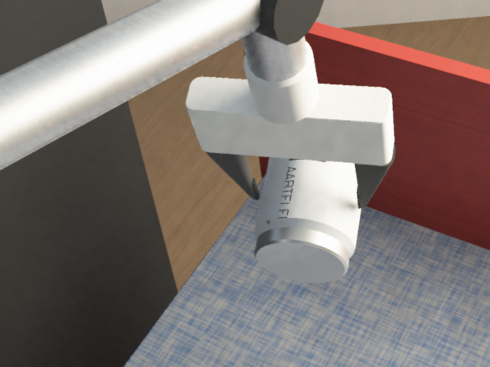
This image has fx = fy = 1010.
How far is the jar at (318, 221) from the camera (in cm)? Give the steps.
Real size ~ 8.3 cm
Endpoints: (258, 212), (357, 227)
Size in pixels = sqrt((357 - 258)**2 + (227 - 212)**2) = 100 px
Distance = focal length * real size / size in pixels = 1010 * 8.3 / 100 = 83.8 cm
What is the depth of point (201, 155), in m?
2.610
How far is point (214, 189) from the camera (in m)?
2.527
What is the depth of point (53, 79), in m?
0.507
